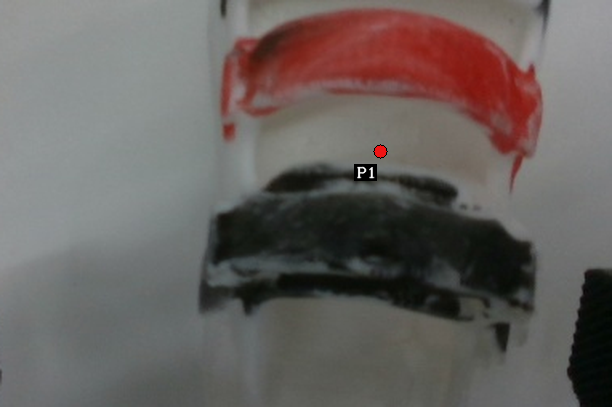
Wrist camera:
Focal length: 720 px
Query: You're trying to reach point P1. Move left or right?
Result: right
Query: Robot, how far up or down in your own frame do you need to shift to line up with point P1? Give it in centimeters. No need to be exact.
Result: up 3 cm
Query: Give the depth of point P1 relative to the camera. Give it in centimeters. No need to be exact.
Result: about 12 cm
